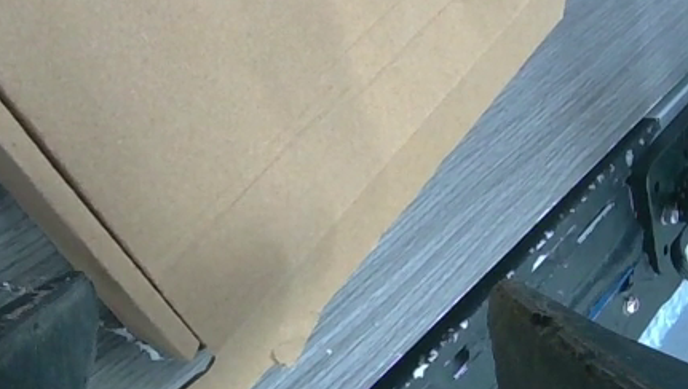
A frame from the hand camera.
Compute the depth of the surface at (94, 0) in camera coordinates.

13.1 centimetres

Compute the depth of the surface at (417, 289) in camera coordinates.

26.1 centimetres

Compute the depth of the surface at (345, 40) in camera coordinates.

18.0 centimetres

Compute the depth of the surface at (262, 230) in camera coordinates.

16.6 centimetres

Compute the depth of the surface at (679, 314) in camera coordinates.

43.5 centimetres

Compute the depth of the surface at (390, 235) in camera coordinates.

24.7 centimetres

